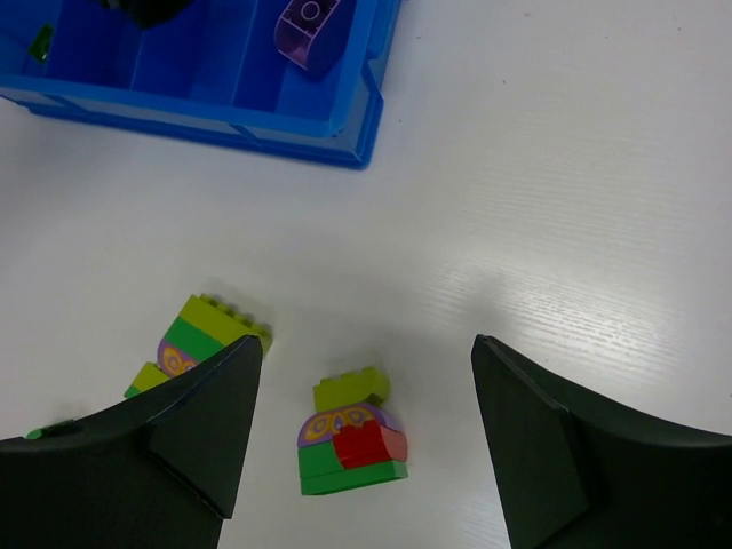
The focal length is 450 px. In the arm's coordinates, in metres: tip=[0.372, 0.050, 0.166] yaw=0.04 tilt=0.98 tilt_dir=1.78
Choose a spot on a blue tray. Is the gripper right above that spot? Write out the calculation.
Blue tray: pixel (204, 77)
Spot straight below the gripper: (429, 334)
Gap right in the image ≈ -0.182 m
Gap up in the image ≈ 0.212 m
Image right, in the arm's axes = (cos(yaw), sin(yaw)) = (cos(0.04), sin(0.04)) = (0.999, 0.040)
Image up, in the arm's axes = (-sin(yaw), cos(yaw)) = (-0.040, 0.999)
Move = gap right * image right + gap up * image up = -0.182 * (0.999, 0.040) + 0.212 * (-0.040, 0.999) = (-0.190, 0.205) m
Goal = tip + move = (0.372, 0.050) + (-0.190, 0.205) = (0.182, 0.255) m
Distance to move = sqrt((-0.190)^2 + 0.205^2) = 0.280 m
Lined up (within 0.02 m)? 0.280 >= 0.02, so no
